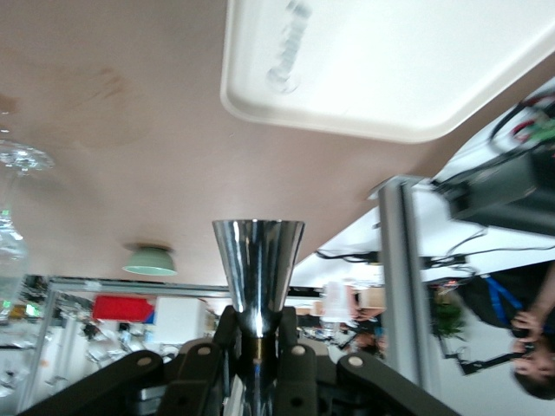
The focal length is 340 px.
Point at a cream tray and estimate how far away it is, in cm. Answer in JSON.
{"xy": [390, 61], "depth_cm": 25.6}
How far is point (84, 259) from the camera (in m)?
1.051
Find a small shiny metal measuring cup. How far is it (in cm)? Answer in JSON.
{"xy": [259, 269], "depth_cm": 13.3}
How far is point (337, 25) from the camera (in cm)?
22.7
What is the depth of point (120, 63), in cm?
26.7
